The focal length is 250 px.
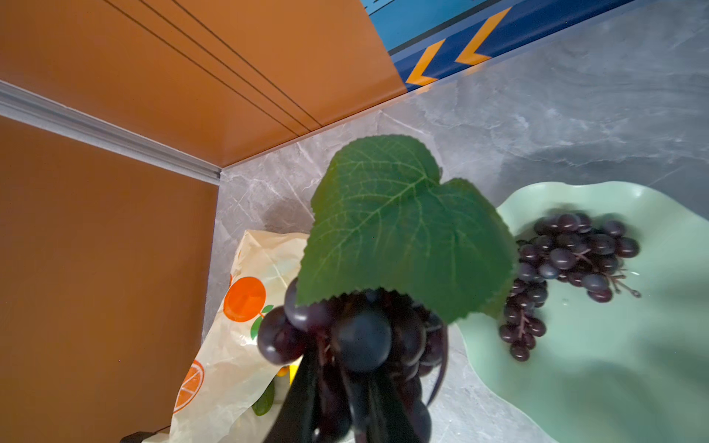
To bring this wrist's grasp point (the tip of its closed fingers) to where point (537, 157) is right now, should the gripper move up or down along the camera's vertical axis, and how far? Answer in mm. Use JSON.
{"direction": "up", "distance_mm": 122}

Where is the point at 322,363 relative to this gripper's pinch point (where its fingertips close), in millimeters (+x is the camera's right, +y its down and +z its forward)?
(-9, -4, -11)

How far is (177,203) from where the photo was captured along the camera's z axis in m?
0.687

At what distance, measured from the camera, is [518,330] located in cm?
27.8

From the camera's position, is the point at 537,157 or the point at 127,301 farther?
the point at 127,301

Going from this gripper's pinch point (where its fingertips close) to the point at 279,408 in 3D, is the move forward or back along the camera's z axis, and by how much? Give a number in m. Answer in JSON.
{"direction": "back", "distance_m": 0.030}

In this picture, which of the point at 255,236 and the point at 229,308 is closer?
the point at 229,308

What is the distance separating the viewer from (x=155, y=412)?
0.592 m

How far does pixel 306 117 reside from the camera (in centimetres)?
54.3

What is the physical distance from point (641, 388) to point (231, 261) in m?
0.692

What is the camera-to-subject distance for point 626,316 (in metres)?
0.253

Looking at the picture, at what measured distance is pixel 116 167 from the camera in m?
0.586

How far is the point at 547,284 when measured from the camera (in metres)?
0.270

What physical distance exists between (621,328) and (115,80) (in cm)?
79.3

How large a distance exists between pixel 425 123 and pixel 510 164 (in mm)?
143

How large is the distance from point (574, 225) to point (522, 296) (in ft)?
0.275

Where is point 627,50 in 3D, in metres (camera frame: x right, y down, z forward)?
(0.333, -0.184, 0.295)

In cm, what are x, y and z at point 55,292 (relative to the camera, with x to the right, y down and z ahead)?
(-57.3, 14.0, 48.7)

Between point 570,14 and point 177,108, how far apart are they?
67.6 centimetres

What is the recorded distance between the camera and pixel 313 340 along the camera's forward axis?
3.56 inches

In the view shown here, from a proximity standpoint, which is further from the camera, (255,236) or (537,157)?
(255,236)

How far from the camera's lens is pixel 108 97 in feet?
1.581

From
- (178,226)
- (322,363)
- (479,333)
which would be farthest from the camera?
(178,226)

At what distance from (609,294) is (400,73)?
39.0 cm

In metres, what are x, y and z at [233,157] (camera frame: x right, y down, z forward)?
(-0.322, -0.158, 0.707)

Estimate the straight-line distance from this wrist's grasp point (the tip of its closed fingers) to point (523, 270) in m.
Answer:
0.241

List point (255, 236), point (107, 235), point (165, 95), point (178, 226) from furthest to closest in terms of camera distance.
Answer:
1. point (178, 226)
2. point (107, 235)
3. point (165, 95)
4. point (255, 236)
